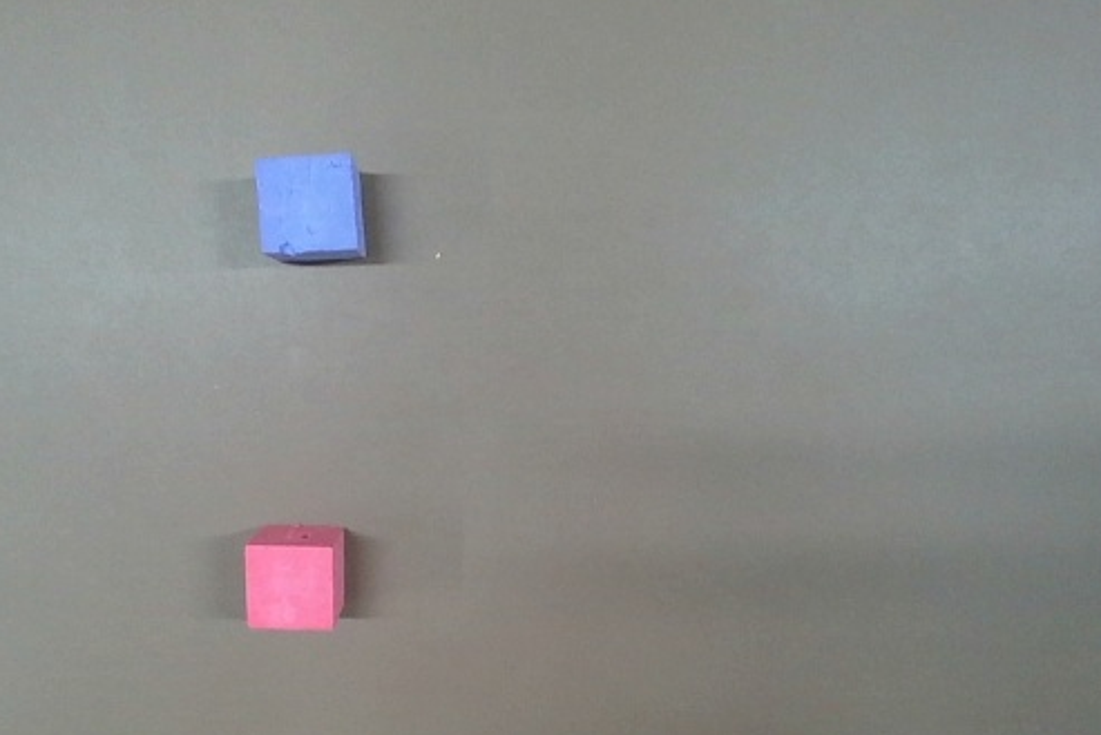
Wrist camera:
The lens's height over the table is 62.5 centimeters.
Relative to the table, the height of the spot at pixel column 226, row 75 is 0.0 centimeters.
